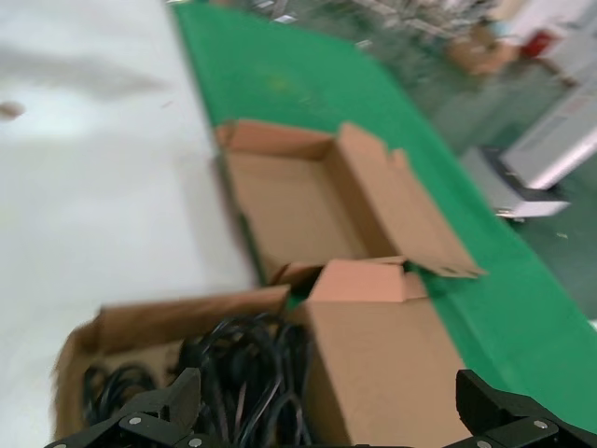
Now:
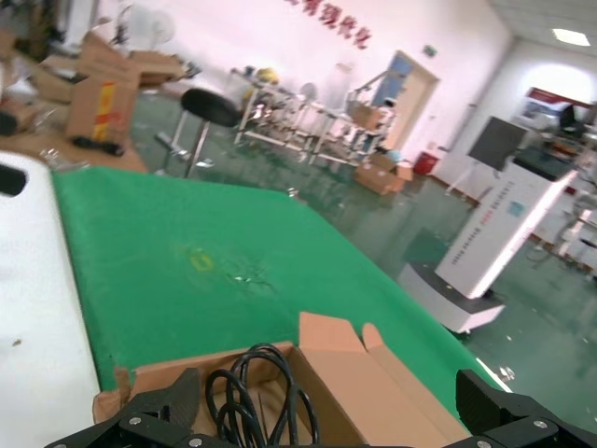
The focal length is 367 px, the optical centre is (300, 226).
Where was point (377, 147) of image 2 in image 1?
[483, 16]
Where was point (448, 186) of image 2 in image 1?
[554, 73]
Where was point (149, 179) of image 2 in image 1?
[242, 18]
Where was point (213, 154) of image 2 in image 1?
[299, 8]
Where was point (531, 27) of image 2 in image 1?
out of view
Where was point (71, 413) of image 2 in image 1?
[199, 143]
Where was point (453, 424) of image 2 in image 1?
[440, 220]
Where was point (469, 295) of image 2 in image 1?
[532, 184]
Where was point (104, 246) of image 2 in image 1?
[211, 60]
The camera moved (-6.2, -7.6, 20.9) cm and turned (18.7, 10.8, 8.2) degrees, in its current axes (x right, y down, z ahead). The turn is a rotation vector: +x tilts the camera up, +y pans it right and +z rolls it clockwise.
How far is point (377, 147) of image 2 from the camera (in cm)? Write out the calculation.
Match in image 1: (483, 16)
Lens distortion: small
With the camera's turn undone = (483, 16) rotated by (-18.7, -10.8, -8.2) degrees = (369, 147)
Shift in x = 369 − 377 = -8 px, too small to triangulate
Depth ≈ 554.2 cm
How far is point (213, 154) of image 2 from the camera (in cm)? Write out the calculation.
Match in image 1: (299, 8)
Lens distortion: small
With the camera's turn undone = (299, 8) rotated by (-18.7, -10.8, -8.2) degrees = (213, 151)
Shift in y = 151 − 154 = -3 px, too small to triangulate
Depth ≈ 369.4 cm
